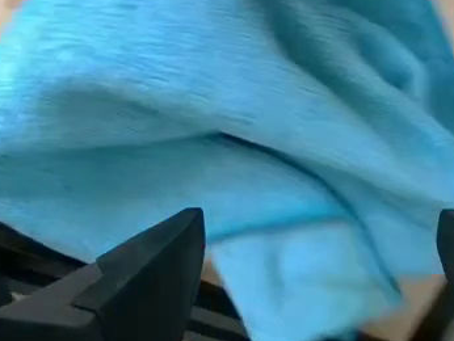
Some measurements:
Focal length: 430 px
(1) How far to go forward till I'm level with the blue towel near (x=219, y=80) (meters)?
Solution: 0.027 m
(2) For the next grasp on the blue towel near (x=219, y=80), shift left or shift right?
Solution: left
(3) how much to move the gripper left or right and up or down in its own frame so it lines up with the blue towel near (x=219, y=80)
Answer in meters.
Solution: 0.030 m to the left, then 0.034 m up
